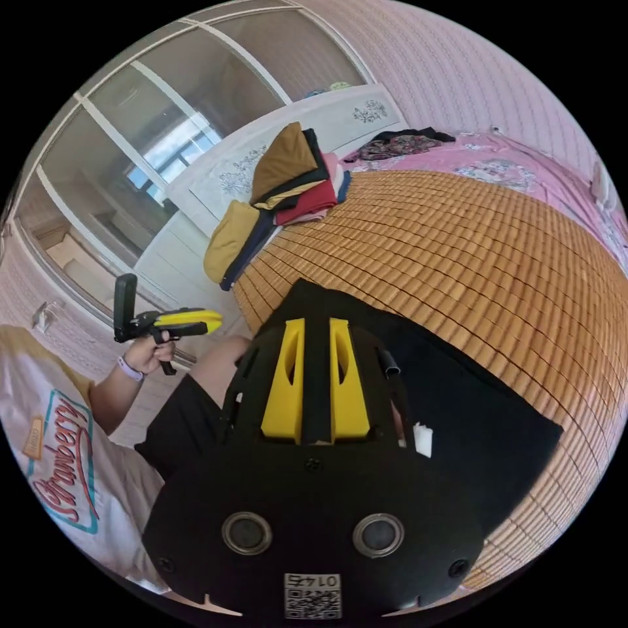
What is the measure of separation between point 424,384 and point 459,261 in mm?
242

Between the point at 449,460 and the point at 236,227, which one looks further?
the point at 236,227

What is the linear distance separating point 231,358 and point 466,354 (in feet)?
1.391

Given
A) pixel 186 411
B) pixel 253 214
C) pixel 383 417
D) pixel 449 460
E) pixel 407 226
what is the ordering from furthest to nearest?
pixel 253 214, pixel 407 226, pixel 186 411, pixel 449 460, pixel 383 417

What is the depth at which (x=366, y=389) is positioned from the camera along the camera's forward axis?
7.2cm

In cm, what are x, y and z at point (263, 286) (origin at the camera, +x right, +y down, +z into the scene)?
(-16.1, -10.5, 54.9)

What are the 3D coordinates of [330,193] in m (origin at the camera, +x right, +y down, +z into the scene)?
(0.052, -0.433, 0.537)

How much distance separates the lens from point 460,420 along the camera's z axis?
0.557 ft

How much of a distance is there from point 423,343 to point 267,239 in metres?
0.689

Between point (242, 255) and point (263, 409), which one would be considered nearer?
point (263, 409)

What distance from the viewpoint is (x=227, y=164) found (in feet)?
2.385

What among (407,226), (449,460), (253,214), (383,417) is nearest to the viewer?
(383,417)

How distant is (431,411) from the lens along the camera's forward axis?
7.71 inches

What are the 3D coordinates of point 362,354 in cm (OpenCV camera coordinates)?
(2.3, 1.7, 8.8)

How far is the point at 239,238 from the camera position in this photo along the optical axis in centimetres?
61.4

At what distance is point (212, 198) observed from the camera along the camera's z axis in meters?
0.821

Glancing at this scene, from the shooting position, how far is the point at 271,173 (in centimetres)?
52.8

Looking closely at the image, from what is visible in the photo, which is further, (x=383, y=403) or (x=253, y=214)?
(x=253, y=214)

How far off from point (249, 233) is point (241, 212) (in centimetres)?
8.5

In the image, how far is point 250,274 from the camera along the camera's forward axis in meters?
0.653

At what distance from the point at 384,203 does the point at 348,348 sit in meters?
0.582

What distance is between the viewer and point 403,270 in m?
0.330

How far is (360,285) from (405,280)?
0.092 m
